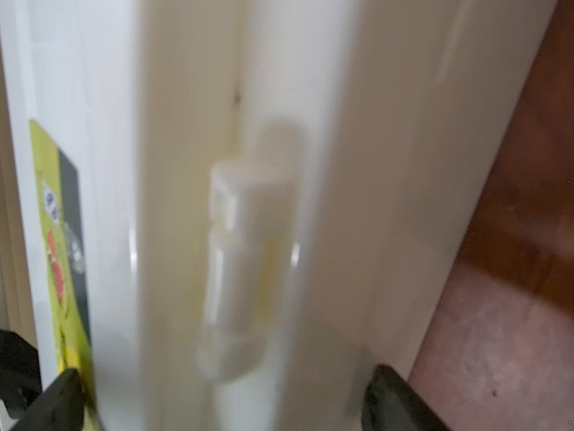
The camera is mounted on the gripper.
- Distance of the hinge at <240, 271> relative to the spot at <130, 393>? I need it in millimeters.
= 36
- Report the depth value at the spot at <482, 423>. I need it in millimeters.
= 127
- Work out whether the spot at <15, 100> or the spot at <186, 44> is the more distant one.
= spot at <15, 100>
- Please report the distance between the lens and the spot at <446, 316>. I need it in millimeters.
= 126
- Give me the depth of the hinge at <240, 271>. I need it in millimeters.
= 57
